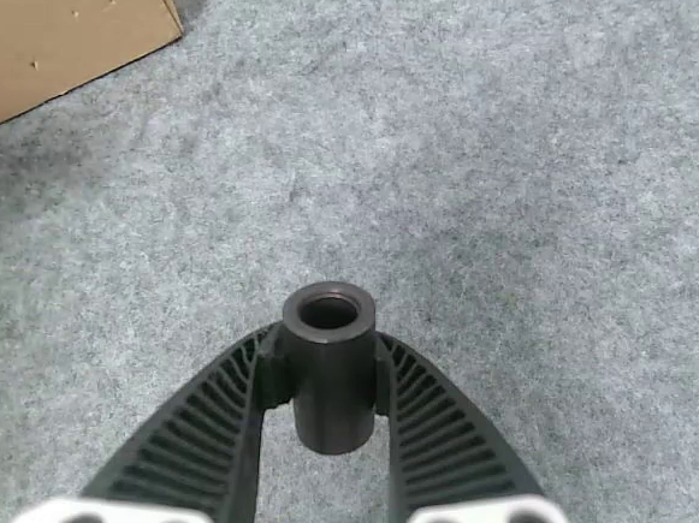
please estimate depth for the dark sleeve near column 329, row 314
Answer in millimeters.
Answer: 129 millimeters
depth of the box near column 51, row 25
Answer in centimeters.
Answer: 24.1 centimeters
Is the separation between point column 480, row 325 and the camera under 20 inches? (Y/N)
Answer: Y
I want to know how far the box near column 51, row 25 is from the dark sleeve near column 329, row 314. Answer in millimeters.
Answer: 205 millimeters
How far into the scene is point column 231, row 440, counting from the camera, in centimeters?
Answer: 9.5 centimeters
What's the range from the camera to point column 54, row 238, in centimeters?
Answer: 25.2 centimeters
